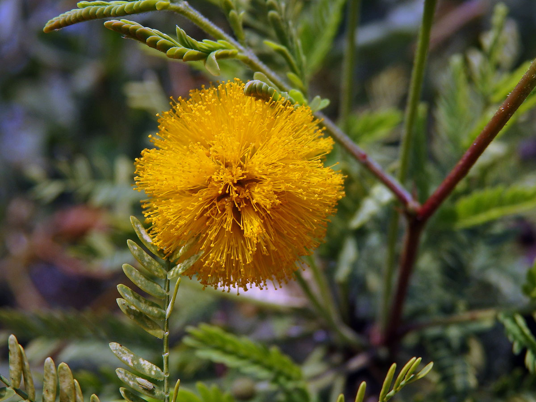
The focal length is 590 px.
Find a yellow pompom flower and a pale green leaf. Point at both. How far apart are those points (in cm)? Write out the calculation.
Yellow pompom flower: pixel (238, 185), depth ≈ 8.6 cm
Pale green leaf: pixel (136, 362), depth ≈ 7.6 cm
Offset in the image plane ≈ 2.6 cm
Depth offset = 8.6 − 7.6 = 1.0 cm
Total distance = √(offset in the image plane² + depth offset²) = √(2.6² + 1.0²) = 2.8 cm
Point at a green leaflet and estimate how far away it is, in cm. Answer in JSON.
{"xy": [177, 45], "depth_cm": 7.4}
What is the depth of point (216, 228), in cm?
8.3
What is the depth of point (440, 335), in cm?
12.2
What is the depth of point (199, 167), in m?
0.083
